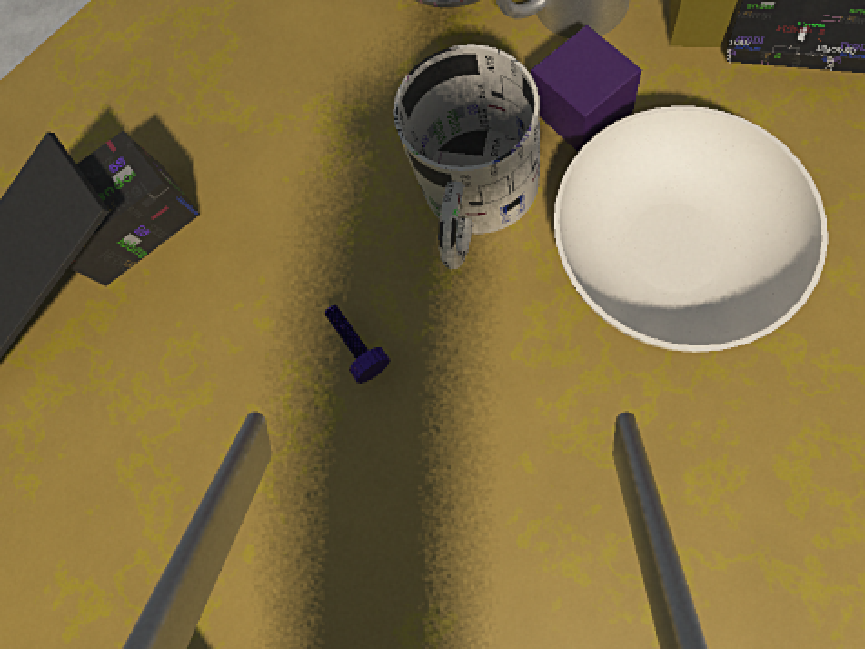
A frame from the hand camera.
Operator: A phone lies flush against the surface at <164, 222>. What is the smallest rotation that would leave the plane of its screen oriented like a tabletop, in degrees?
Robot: 90
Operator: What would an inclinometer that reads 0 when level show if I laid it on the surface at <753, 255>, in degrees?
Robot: 30
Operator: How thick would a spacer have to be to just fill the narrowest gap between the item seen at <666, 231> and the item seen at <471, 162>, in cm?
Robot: 1.9
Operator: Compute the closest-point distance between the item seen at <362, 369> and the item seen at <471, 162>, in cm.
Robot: 6.5
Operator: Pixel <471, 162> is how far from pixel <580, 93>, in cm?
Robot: 8.9
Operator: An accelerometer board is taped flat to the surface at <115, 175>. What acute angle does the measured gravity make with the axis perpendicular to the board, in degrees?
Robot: 0
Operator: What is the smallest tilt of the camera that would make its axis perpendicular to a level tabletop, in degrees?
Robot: 18
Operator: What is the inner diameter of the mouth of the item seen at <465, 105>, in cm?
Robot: 7.7
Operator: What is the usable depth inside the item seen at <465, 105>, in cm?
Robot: 8.8
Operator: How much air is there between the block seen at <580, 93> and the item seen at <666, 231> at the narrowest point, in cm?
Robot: 1.2
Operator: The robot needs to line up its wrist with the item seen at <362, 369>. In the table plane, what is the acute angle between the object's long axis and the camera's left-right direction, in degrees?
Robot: 54
